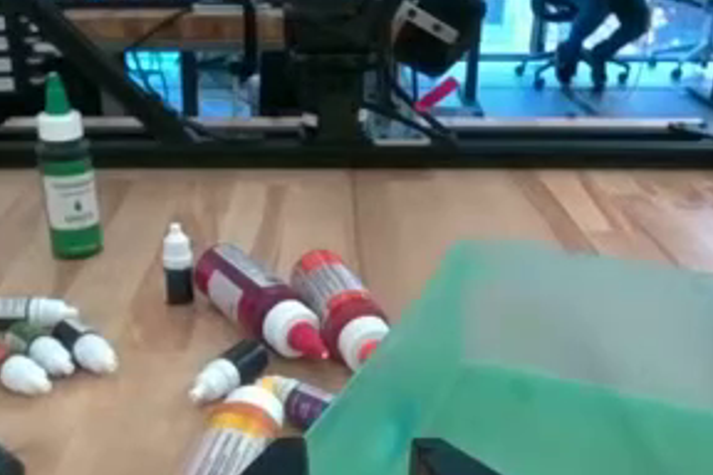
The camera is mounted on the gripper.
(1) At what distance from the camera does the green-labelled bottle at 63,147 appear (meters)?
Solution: 0.517 meters
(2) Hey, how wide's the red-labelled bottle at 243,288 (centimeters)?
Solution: 3.3 centimeters
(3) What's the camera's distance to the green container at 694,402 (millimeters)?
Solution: 383 millimeters
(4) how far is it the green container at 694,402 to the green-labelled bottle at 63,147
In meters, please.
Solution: 0.397 meters
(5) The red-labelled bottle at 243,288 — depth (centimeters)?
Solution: 44.0 centimeters
